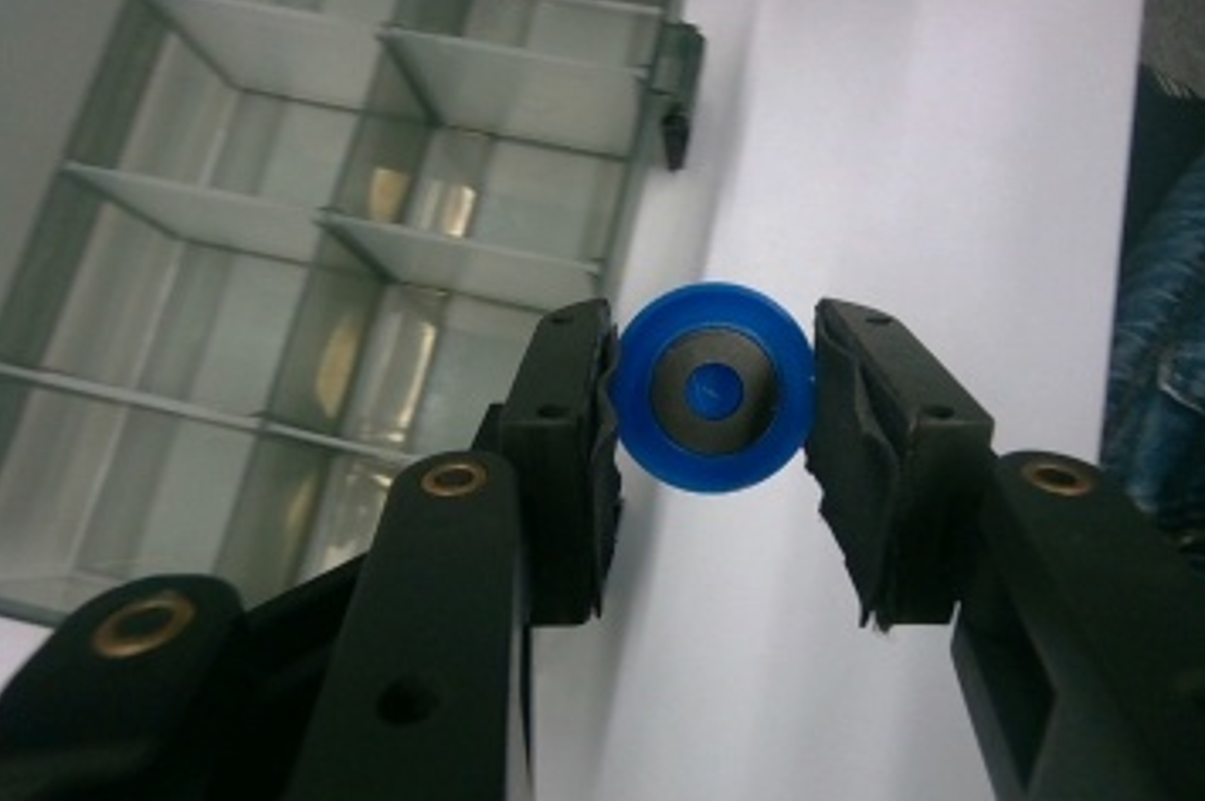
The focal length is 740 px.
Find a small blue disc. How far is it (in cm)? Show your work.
Pixel: (711, 388)
Opposite edges: (712, 283), (712, 490)
Apparent size = 490 - 283 = 207 px
True size ≈ 2.7 cm
Distance from the camera = focal length · true size / apparent size = 740 · 2.7 / 207 = 9.7 cm
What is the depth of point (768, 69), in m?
0.218
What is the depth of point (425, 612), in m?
0.055
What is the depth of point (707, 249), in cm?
20.7
